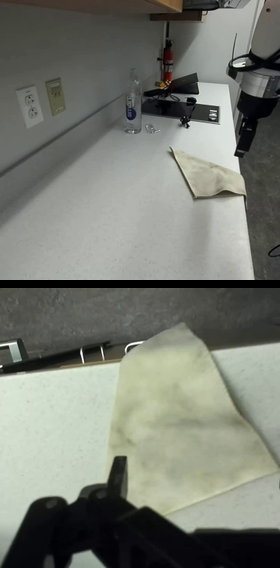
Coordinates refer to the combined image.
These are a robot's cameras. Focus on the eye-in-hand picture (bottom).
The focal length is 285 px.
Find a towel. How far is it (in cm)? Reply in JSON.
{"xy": [177, 436], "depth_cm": 34.8}
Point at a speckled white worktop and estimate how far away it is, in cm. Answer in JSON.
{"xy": [26, 443], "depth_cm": 41.9}
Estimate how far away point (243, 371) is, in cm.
30.1
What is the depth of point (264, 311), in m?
1.070
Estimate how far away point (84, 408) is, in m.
0.371
